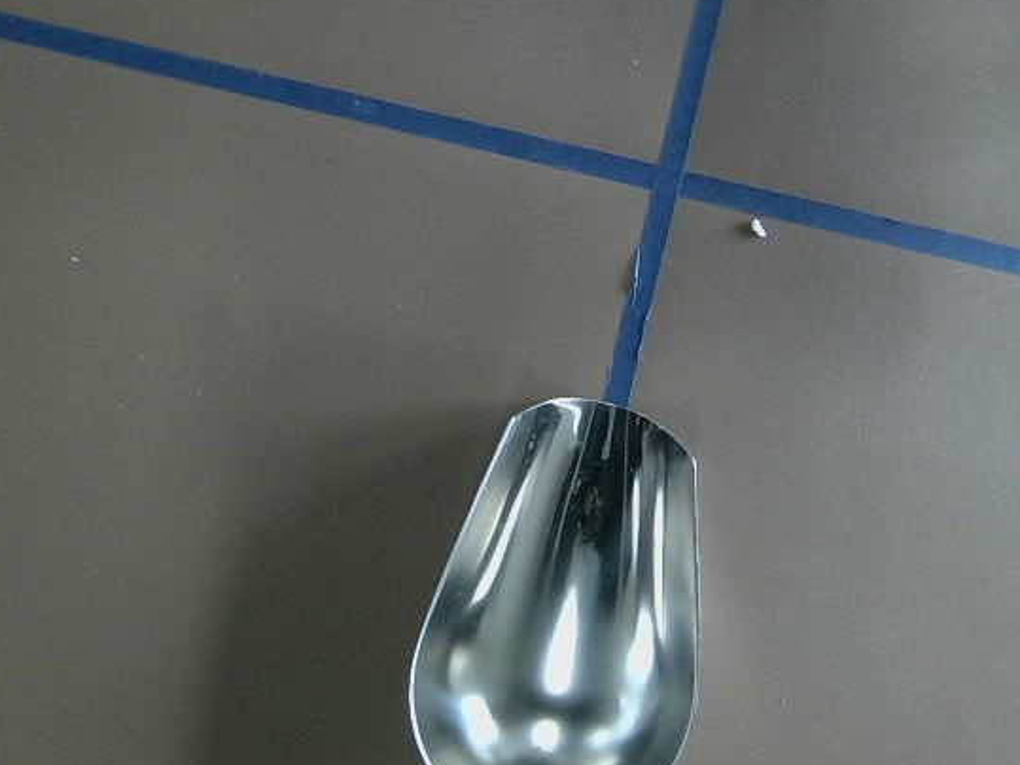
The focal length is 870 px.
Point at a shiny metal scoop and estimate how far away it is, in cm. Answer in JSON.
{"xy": [555, 656], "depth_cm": 31.5}
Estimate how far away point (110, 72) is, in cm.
33.8
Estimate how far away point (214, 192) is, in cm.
33.8
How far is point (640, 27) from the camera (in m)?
0.342
